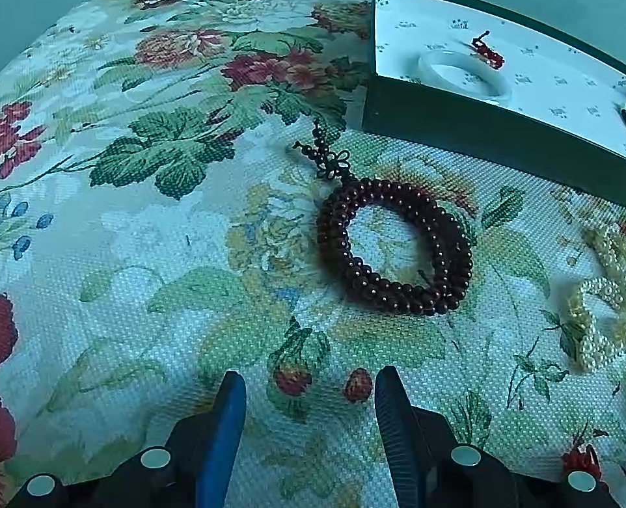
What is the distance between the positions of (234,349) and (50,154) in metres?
0.161

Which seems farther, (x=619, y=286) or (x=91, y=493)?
(x=619, y=286)

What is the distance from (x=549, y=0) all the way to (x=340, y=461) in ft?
1.611

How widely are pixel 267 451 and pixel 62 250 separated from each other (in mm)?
123

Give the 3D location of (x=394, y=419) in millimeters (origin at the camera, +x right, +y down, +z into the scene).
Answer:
(22, 43, 97)

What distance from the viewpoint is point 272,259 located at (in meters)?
0.157

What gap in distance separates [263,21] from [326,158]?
7.36 inches

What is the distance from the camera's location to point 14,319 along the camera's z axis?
13.2cm

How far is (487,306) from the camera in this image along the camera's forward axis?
154 mm

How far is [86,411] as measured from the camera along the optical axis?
0.116 meters

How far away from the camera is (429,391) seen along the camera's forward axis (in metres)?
0.132

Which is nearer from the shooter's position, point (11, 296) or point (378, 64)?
point (11, 296)

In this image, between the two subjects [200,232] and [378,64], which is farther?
[378,64]

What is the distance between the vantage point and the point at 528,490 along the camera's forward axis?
6.6cm

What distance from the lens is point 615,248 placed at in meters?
0.175

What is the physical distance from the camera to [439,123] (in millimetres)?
192

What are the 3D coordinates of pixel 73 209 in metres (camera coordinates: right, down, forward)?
(-0.114, -0.023, 0.166)
